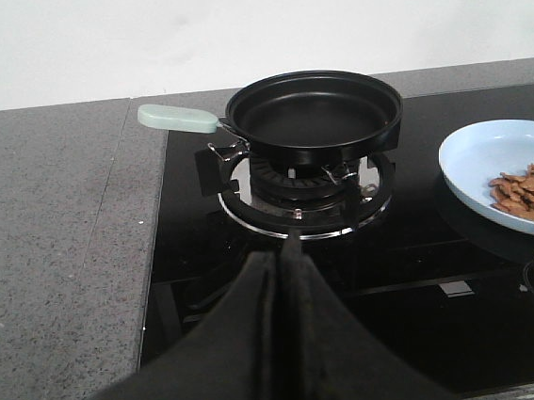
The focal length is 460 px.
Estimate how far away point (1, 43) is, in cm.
61.7
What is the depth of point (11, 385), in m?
0.312
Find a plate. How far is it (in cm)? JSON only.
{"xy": [481, 155], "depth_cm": 49.5}
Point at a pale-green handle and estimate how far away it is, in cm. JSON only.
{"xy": [175, 118], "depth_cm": 37.1}
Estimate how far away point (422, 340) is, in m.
0.323
